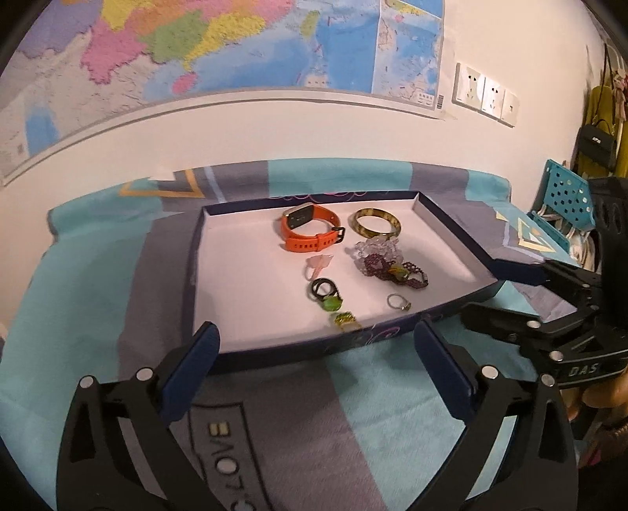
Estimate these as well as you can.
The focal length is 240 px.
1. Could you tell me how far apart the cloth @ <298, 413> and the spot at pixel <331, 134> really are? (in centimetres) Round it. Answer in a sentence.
distance from the cloth @ <298, 413> to the spot at pixel <331, 134> is roughly 36 centimetres
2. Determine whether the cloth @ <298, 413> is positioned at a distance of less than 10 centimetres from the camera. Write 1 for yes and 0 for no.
0
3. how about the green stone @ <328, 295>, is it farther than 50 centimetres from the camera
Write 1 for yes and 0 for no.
0
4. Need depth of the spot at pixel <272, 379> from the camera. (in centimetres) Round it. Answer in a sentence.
In camera coordinates, the spot at pixel <272, 379> has a depth of 15 centimetres.
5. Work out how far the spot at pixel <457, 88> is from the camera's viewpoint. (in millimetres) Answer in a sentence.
Seen from the camera, the spot at pixel <457, 88> lies at a depth of 320 millimetres.
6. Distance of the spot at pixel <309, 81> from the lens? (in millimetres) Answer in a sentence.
The spot at pixel <309, 81> sits 281 millimetres from the camera.
